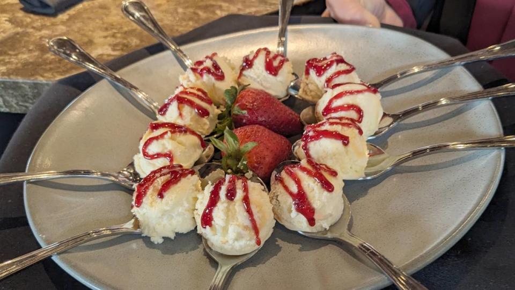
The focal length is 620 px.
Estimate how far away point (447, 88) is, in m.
0.442
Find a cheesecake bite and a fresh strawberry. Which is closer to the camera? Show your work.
Cheesecake bite: at (234, 215), depth ≈ 34.8 cm
Fresh strawberry: at (252, 151), depth ≈ 39.4 cm
Comparison: 34.8 < 39.4
Closer to the camera: cheesecake bite
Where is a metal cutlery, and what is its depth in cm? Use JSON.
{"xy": [97, 68], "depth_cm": 49.0}
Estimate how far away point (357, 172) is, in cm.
38.6
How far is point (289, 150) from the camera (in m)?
0.413
